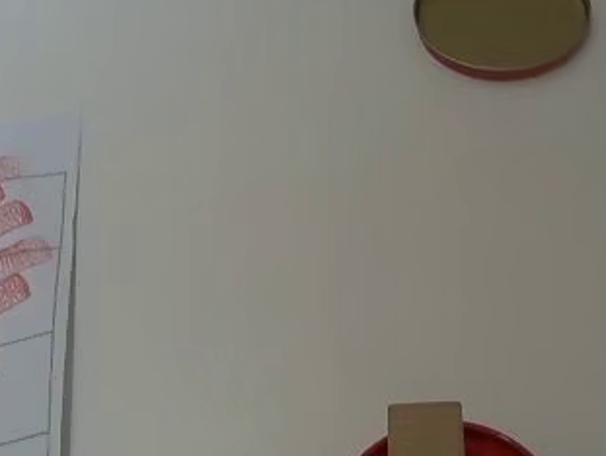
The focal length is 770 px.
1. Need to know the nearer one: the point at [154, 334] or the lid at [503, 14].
The point at [154, 334], it seems.
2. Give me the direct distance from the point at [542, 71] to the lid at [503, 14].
The distance is about 33 mm.
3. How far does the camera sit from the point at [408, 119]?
The depth is 277 mm.
